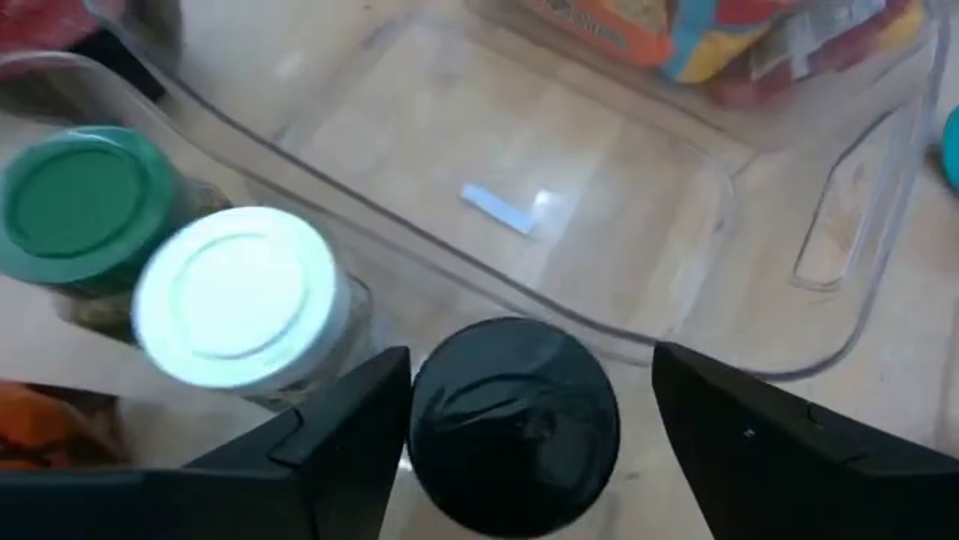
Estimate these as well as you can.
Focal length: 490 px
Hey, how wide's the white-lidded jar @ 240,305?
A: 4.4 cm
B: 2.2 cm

A

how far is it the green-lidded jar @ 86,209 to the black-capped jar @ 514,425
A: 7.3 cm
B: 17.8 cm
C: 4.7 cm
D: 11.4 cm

D

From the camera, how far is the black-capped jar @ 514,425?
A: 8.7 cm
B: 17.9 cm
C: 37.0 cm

A

